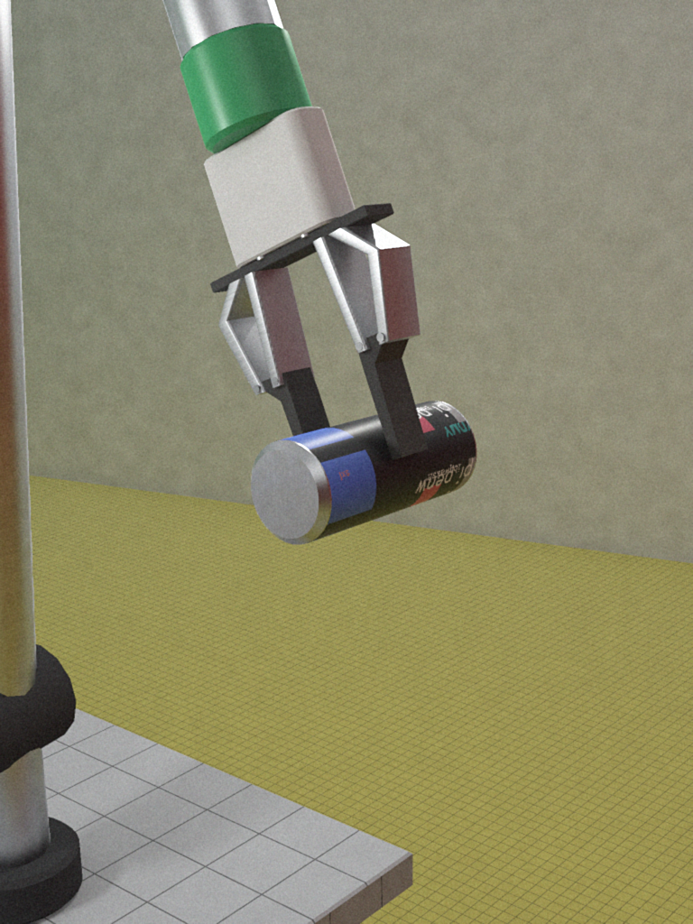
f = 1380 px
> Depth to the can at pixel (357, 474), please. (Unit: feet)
about 2.2 feet
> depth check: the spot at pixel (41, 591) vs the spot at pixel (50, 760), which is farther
the spot at pixel (41, 591)
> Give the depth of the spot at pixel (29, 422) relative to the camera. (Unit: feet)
about 16.4 feet
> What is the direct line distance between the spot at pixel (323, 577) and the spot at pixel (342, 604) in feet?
about 0.7 feet
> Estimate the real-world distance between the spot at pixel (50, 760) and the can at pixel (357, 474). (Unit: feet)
about 2.0 feet
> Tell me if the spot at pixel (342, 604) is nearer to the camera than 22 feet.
yes
